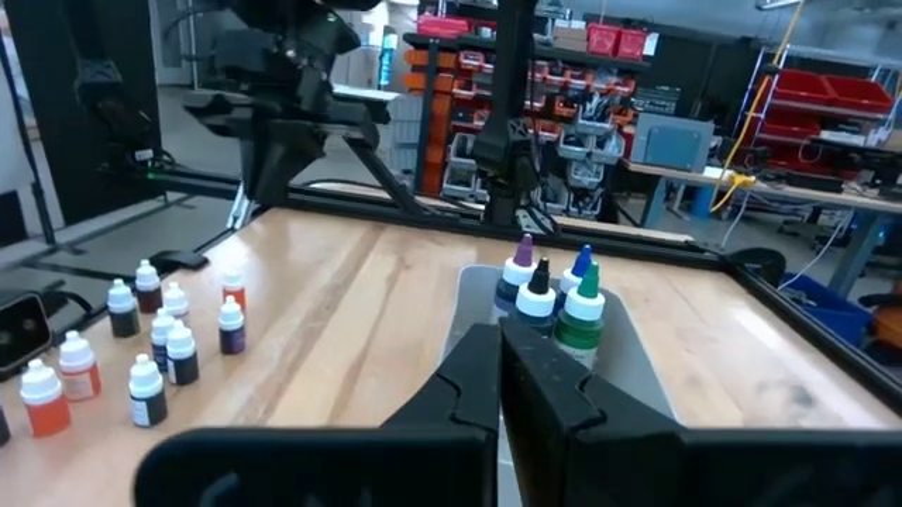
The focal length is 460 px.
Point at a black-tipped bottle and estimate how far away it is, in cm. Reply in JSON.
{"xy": [537, 297], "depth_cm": 32.8}
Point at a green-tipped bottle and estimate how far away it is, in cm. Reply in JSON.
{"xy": [581, 317], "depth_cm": 33.1}
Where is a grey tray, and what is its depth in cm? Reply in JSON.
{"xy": [625, 368], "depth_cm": 33.2}
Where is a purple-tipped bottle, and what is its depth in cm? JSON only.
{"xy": [517, 265], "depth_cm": 36.6}
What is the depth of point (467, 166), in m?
2.29
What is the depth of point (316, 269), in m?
0.54
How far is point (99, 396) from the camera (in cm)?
31.1
